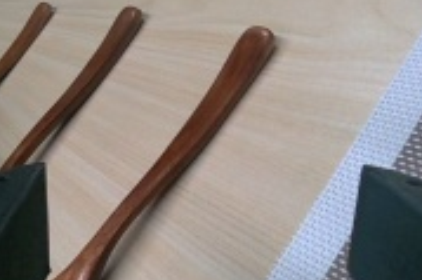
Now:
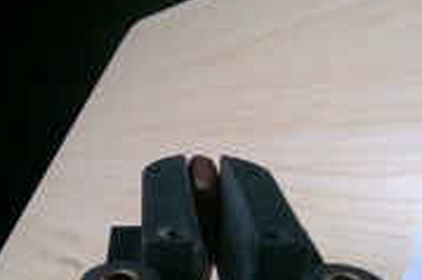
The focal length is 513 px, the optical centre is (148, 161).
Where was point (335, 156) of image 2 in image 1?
out of view
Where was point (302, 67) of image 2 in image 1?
out of view
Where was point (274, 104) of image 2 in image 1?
out of view
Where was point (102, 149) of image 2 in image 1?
out of view
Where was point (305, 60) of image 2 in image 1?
out of view
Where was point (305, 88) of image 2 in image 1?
out of view
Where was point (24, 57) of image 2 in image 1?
out of view
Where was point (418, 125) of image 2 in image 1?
out of view
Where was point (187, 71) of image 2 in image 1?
out of view
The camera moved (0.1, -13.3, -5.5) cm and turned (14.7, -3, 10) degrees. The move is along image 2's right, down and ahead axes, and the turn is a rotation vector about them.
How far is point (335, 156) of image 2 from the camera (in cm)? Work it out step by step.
In image 1: out of view, so can't triangulate
Estimated depth ≈ 30.6 cm
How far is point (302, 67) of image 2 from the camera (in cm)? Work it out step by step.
In image 1: out of view, so can't triangulate
Estimated depth ≈ 37.8 cm
